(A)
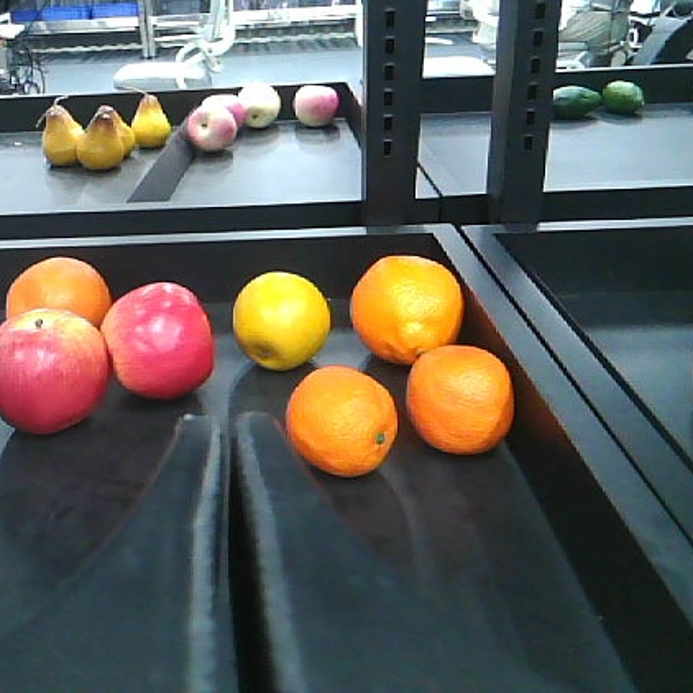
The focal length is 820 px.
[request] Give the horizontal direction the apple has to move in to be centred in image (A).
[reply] right
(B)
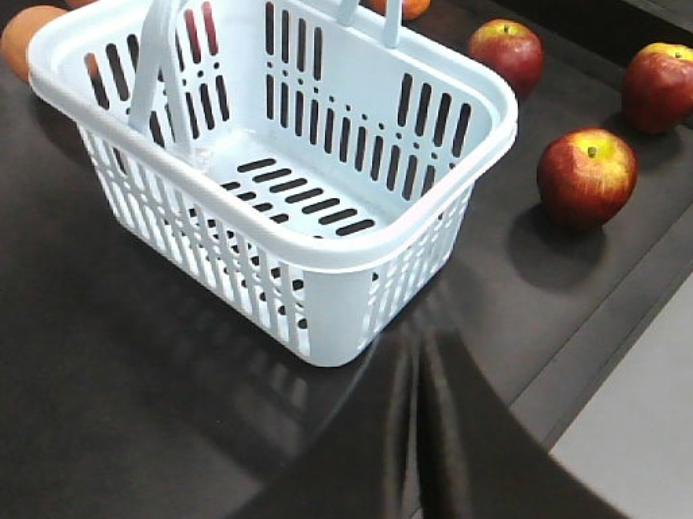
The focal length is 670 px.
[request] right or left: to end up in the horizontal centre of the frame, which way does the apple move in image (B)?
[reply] left
